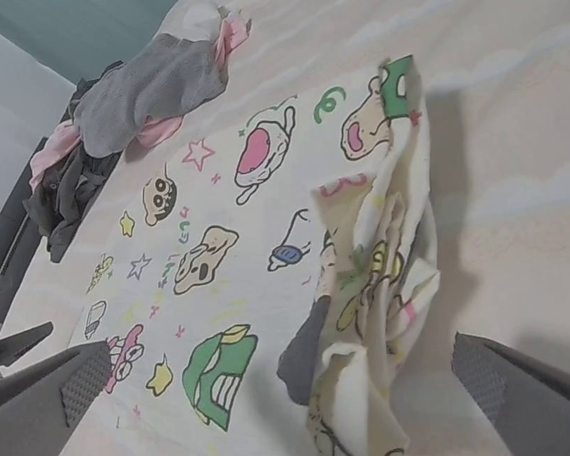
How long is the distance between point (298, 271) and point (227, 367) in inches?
2.07

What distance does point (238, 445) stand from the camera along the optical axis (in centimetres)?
11.2

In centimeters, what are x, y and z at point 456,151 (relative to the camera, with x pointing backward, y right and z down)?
(-15.9, 8.1, -3.4)

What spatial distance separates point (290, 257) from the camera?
0.574ft

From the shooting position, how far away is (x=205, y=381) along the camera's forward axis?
137 mm

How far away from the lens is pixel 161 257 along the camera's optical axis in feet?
0.812

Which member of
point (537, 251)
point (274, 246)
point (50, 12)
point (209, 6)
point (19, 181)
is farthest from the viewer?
point (19, 181)

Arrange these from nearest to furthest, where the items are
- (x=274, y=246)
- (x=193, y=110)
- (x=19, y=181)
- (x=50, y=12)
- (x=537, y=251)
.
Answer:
(x=537, y=251) → (x=274, y=246) → (x=193, y=110) → (x=50, y=12) → (x=19, y=181)

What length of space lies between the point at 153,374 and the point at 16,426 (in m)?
0.128

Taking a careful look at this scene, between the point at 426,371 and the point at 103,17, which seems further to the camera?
the point at 103,17

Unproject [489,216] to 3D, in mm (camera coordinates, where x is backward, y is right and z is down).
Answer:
(-137, 83, -3)

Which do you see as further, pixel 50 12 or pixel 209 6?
pixel 50 12

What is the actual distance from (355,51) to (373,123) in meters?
0.126

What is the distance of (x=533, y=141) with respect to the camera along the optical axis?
5.25 inches

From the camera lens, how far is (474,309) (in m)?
0.128

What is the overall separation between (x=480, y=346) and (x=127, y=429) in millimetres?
249

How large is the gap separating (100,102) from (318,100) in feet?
1.337

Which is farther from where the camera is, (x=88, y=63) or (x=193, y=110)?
(x=88, y=63)

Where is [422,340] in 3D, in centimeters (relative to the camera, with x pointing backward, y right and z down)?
(-13.7, 5.3, 4.4)

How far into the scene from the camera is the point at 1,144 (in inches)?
74.91

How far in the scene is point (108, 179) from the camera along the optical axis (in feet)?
2.030

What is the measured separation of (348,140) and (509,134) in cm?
7.3

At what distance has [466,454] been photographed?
0.107 metres
